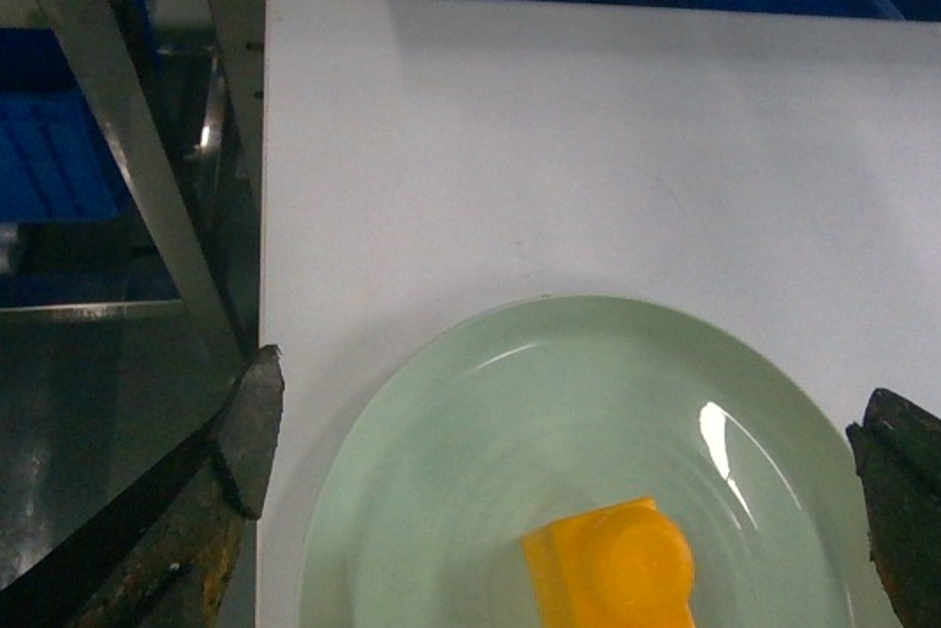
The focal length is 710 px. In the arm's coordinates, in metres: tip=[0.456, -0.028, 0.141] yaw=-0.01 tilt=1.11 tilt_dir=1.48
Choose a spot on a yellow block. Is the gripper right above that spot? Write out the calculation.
Yellow block: at (623, 595)
Going straight down, the gripper lands at: (464, 576)
Error right in the picture ~ 0.031 m
Error up in the picture ~ -0.012 m
Picture right, in the arm's axes = (cos(yaw), sin(yaw)) = (cos(-0.01), sin(-0.01)) = (1.000, -0.010)
Picture up, in the arm's axes = (-sin(yaw), cos(yaw)) = (0.010, 1.000)
Move = error right * picture right + error up * picture up = 0.031 * (1.000, -0.010) + (-0.012) * (0.010, 1.000) = (0.031, -0.012) m
Target = tip + move = (0.456, -0.028) + (0.031, -0.012) = (0.487, -0.040) m
Distance to move = sqrt(0.031**2 + (-0.012)**2) = 0.033 m
Lined up (within 0.02 m)? 0.033 >= 0.02, so no
